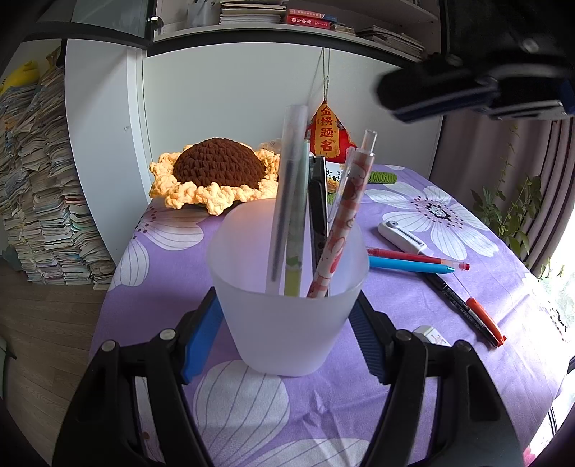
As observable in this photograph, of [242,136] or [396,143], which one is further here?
[396,143]

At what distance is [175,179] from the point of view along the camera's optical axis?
256 millimetres

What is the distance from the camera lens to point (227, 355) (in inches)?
5.38

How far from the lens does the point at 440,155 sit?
0.756 meters

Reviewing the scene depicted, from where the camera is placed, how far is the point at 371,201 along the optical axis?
1.098 ft

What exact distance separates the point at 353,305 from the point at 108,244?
2.664ft

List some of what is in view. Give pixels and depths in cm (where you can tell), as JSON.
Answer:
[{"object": "blue pen", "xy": [406, 267], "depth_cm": 19.7}, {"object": "red hanging pouch", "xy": [329, 133], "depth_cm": 50.2}, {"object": "clear grey pen", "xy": [286, 201]}, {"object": "frosted white cup", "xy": [286, 332], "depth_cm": 8.6}, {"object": "crocheted sunflower", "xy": [216, 172], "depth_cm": 25.2}, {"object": "purple flowered tablecloth", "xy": [252, 413], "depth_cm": 10.3}]

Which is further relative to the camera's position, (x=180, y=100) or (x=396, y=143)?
(x=396, y=143)

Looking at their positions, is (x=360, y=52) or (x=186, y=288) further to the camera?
(x=360, y=52)

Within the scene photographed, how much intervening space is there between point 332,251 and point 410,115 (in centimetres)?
6.9

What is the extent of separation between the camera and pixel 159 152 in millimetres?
529

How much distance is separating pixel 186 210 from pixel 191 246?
0.083 meters

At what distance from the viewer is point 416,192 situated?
376 mm

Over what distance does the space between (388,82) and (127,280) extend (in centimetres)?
26.1

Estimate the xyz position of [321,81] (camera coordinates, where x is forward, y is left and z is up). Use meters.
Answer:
(0.520, -0.095, 0.442)

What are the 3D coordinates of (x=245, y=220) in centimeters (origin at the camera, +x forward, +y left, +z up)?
(11.7, 2.3, 0.8)

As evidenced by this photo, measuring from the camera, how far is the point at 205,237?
248 millimetres

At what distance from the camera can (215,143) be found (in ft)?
0.893
